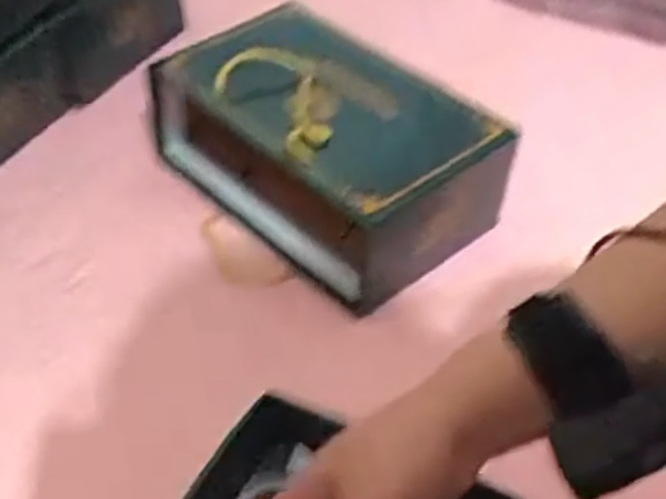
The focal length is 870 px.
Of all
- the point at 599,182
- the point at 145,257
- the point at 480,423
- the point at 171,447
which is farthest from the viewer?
the point at 599,182

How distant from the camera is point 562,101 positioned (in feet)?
3.142

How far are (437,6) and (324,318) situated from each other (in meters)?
0.575

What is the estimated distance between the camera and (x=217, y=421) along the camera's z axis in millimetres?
634

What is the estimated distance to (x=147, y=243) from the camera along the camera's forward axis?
737 millimetres

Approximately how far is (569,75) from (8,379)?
646mm

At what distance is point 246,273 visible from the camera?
70.5cm

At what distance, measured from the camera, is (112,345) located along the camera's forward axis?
663 millimetres

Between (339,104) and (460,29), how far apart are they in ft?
1.695

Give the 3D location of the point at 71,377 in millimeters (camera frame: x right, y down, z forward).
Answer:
(-200, 98, 647)

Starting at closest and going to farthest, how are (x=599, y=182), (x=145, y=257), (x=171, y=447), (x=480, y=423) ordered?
(x=480, y=423), (x=171, y=447), (x=145, y=257), (x=599, y=182)

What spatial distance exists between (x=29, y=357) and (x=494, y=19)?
782 mm

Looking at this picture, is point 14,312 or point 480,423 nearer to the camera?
point 480,423

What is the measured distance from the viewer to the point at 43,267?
71.1cm

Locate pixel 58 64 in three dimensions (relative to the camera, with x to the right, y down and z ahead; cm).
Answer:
(-28.0, -18.9, 87.2)

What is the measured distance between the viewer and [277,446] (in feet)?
1.741

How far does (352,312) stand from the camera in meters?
0.690

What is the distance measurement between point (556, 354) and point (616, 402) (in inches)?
1.22

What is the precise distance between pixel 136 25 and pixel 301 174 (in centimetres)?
35.8

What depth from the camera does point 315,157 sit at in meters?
0.674

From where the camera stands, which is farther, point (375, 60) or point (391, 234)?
point (375, 60)

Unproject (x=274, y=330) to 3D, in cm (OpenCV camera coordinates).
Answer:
(-4.6, 6.3, 67.6)
